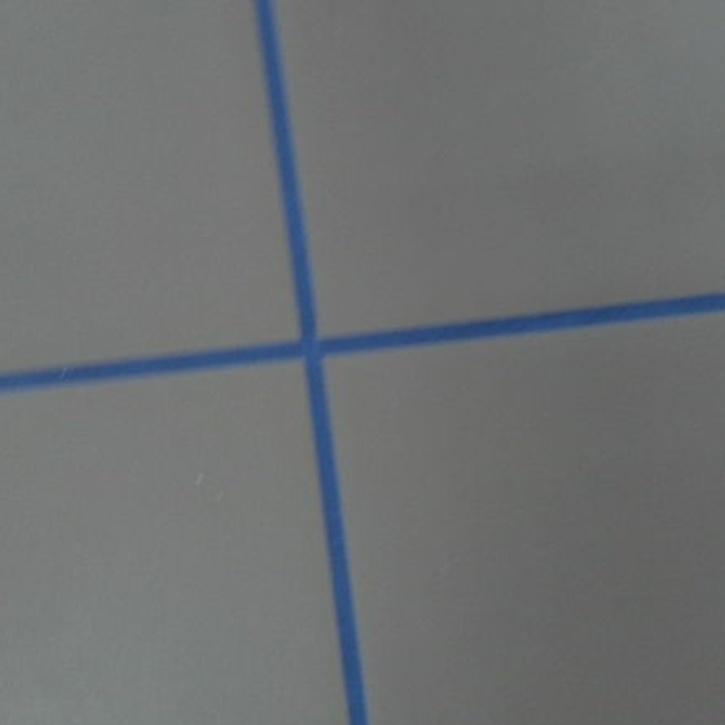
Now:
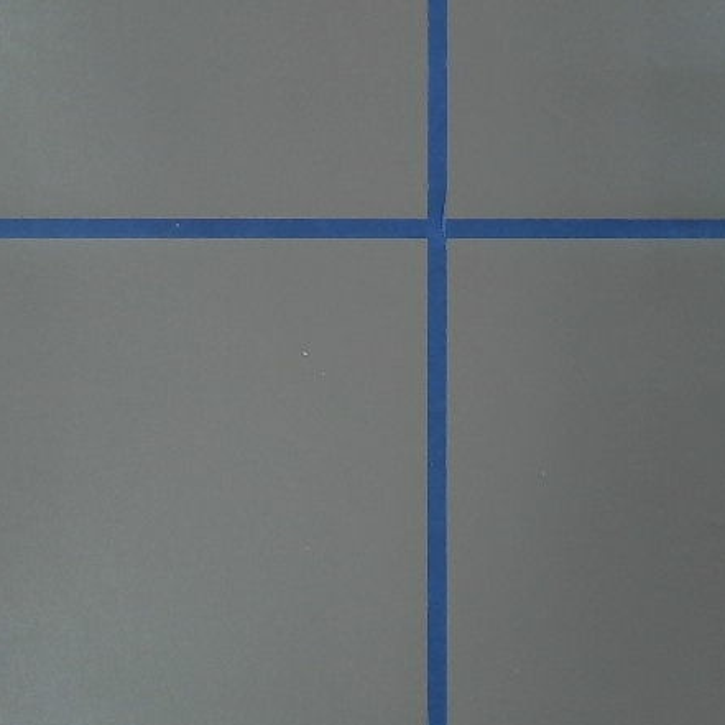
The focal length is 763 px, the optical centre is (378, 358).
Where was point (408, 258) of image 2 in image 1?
[287, 378]
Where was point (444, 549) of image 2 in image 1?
[354, 656]
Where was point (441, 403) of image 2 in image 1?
[334, 515]
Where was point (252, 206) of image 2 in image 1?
[132, 347]
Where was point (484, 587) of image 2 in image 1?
[396, 688]
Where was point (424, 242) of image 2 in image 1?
[302, 362]
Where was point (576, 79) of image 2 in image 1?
[426, 192]
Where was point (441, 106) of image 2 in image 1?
[301, 232]
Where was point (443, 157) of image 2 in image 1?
[309, 280]
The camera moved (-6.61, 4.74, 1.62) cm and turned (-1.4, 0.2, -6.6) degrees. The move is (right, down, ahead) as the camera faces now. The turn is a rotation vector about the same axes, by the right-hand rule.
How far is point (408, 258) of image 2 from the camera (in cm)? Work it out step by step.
In image 1: (287, 378)
Lens distortion: small
With the camera's turn undone = (287, 378) rotated by (1.4, -0.2, 6.6) degrees = (284, 349)
Disparity in x = 284 - 408 = -124 px
Pixels from centre = 284 - 378 = -94 px
Depth = (focal length * move right - pixels from centre * move ahead) / disparity = (763 * (-6.61) - (-94) * 1.62) / (-124) = (-5043.43 - (-152.28)) / (-124) = -4891.15 / (-124) = 39.4 cm
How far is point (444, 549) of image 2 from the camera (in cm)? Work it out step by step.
In image 1: (354, 656)
Lens distortion: small
With the camera's turn undone = (354, 656) rotated by (1.4, -0.2, 6.6) degrees = (319, 630)
Disparity in x = 319 - 444 = -125 px
Pixels from centre = 319 - 378 = -59 px
Depth = (focal length * move right - pixels from centre * move ahead) / disparity = (763 * (-6.61) - (-59) * 1.62) / (-125) = (-5043.43 - (-95.58)) / (-125) = -4947.85 / (-125) = 39.6 cm
